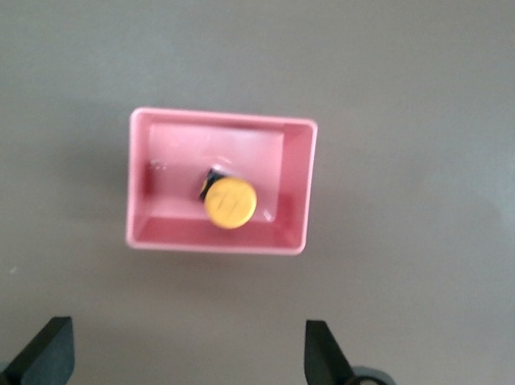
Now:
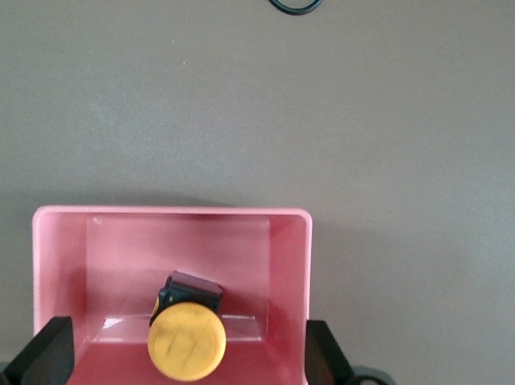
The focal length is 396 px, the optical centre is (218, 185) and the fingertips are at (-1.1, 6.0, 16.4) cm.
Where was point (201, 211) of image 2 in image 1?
[241, 117]
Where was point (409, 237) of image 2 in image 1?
[383, 154]
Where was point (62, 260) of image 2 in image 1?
[144, 150]
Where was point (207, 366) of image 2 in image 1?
[243, 218]
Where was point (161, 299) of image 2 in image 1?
[208, 180]
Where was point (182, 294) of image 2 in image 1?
[224, 176]
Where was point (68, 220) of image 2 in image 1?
[148, 121]
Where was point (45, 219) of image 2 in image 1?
[139, 117]
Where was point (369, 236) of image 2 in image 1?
[354, 151]
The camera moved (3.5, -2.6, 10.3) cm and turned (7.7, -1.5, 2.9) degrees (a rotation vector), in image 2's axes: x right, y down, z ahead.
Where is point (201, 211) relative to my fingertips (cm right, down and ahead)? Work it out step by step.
In image 1: (241, 117)
Lens distortion: small
Without the rotation = (241, 117) rotated by (-7.7, 1.5, -2.9) degrees = (249, 169)
Parallax in x = 249 - 201 = 48 px
Pixels from centre = 249 - 218 = 31 px
Depth = (focal length * move right - pixels from centre * move ahead) / parallax = (396 * 3.5 - 31 * 10.3) / 48 = (1386 - 319.3) / 48 = 1066.7 / 48 = 22.2 cm
Right of the camera = (x - centre x) * depth / focal length = (201 - 218) * 22.2 / 396 = -1.0 cm
Down from the camera = (y - centre y) * depth / focal length = (211 - 185) * 22.2 / 396 = 1.5 cm
Offset = (right, down, depth) - fingertips = (-1.0, 1.5, 22.2) - (-1.1, 6.0, 16.4) = (0.1, -4.5, 5.8) cm
Between the fingers? no
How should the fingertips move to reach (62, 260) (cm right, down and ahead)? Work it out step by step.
In image 1: (144, 150)
Lens distortion: small
Without the rotation = (144, 150) rotated by (-7.7, 1.5, -2.9) degrees = (155, 207)
Parallax in x = 155 - 62 = 93 px
Pixels from centre = 155 - 218 = -63 px
Depth = (focal length * move right - pixels from centre * move ahead) / parallax = (396 * 3.5 - (-63) * 10.3) / 93 = (1386 - (-648.9)) / 93 = 2034.9 / 93 = 21.9 cm
Right of the camera = (x - centre x) * depth / focal length = (62 - 218) * 21.9 / 396 = -8.6 cm
Down from the camera = (y - centre y) * depth / focal length = (260 - 185) * 21.9 / 396 = 4.1 cm
Offset = (right, down, depth) - fingertips = (-8.6, 4.1, 21.9) - (-1.1, 6.0, 16.4) = (-7.5, -1.9, 5.5) cm
Between the fingers? no
